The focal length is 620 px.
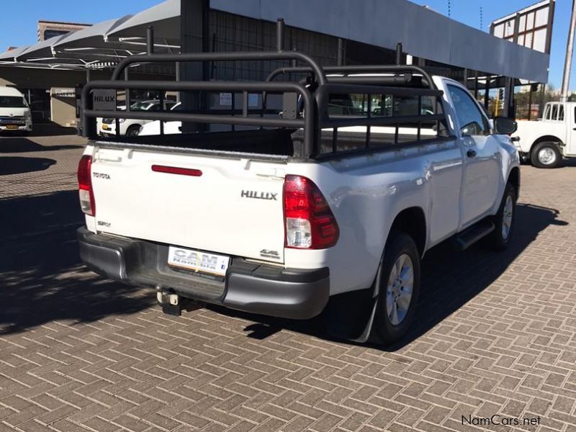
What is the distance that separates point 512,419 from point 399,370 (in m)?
0.82

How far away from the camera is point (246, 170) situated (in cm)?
367

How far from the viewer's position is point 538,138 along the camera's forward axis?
61.1 ft

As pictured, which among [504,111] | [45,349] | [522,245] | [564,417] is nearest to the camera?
[564,417]

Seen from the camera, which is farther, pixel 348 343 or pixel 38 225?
pixel 38 225

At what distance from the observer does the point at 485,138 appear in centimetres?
658

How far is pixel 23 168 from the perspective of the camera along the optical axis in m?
15.0

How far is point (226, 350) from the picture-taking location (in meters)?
4.46

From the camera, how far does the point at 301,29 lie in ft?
49.0

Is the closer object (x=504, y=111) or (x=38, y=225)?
(x=38, y=225)

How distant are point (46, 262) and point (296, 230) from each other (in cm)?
406

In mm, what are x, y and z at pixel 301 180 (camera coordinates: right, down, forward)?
(75, -201, 3500)

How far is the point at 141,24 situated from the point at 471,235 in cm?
1353

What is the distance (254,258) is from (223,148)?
214cm

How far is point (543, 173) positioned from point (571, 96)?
31224 millimetres

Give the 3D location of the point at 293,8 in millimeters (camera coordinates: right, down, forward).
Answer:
(123, -4727, 14156)

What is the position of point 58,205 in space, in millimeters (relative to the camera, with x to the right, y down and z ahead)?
(-3649, -166, 9898)

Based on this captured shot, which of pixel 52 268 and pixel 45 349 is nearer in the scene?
pixel 45 349

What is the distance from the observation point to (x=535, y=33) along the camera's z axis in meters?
33.4

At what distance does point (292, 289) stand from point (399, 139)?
8.92 ft

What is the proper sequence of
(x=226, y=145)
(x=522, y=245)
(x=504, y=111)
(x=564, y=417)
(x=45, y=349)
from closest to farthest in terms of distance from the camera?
(x=564, y=417) → (x=45, y=349) → (x=226, y=145) → (x=522, y=245) → (x=504, y=111)

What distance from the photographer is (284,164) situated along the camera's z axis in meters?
3.56

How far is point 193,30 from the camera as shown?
39.5 ft
